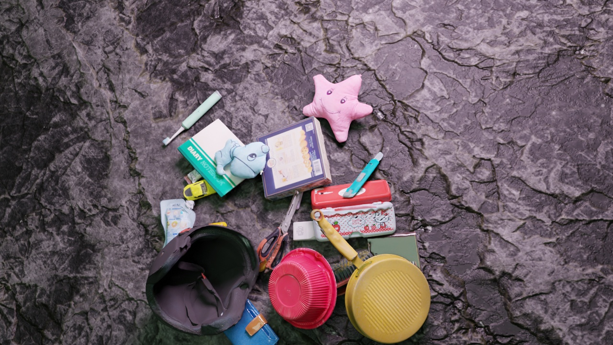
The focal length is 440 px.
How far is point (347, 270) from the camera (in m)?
1.027
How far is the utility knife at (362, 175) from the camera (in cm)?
111.5
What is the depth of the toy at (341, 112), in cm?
118.9
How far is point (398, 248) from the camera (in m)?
1.063
